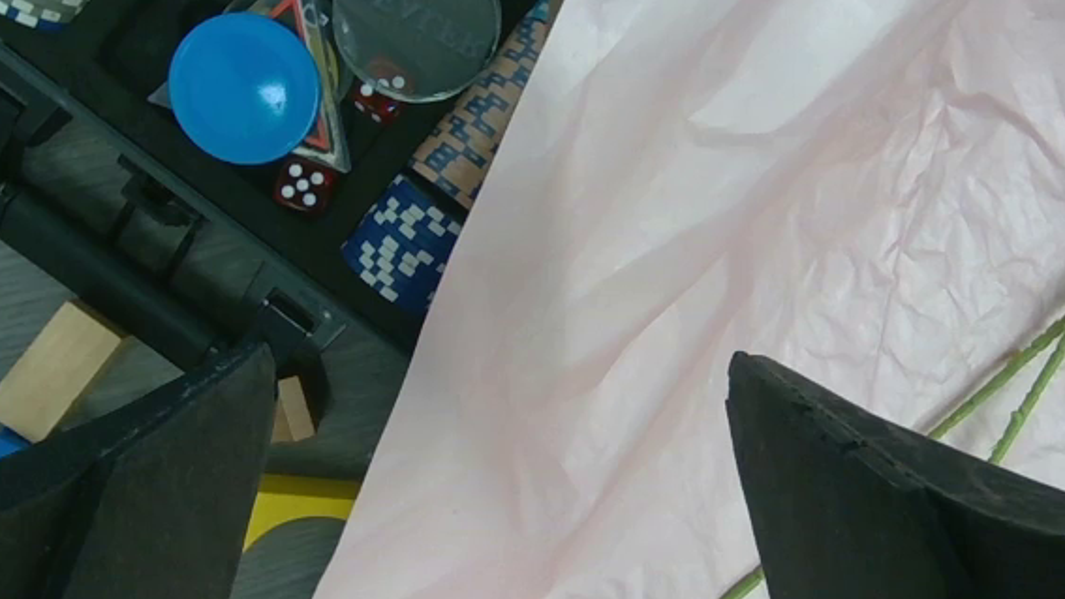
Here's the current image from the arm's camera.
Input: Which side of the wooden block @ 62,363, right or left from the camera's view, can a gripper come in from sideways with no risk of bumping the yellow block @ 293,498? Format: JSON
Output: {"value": "left"}
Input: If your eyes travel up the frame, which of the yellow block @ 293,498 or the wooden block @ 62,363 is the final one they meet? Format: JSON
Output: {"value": "the wooden block"}
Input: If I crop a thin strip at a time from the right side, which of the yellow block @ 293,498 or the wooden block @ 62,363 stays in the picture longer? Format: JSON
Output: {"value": "the wooden block"}
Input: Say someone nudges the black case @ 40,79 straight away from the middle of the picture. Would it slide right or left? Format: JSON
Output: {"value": "left"}
